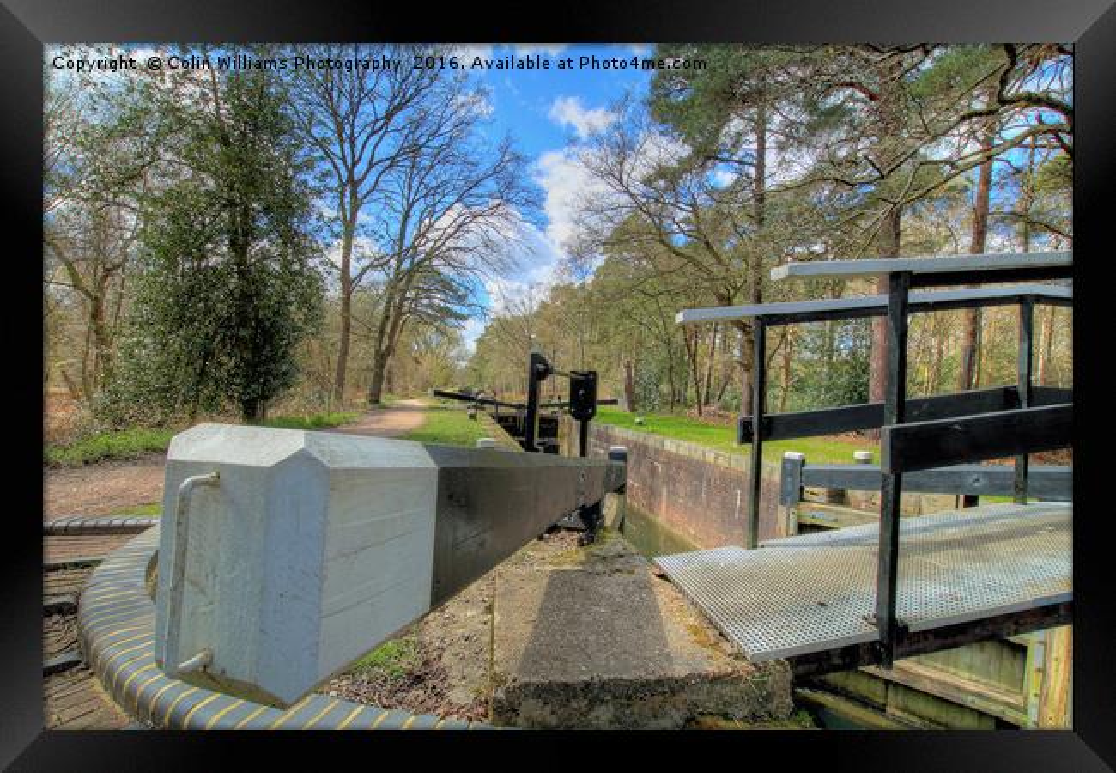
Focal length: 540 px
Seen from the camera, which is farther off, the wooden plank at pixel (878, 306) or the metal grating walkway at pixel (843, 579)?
The wooden plank is farther.
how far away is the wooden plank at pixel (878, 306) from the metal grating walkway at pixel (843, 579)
It's about 123.2 centimetres.
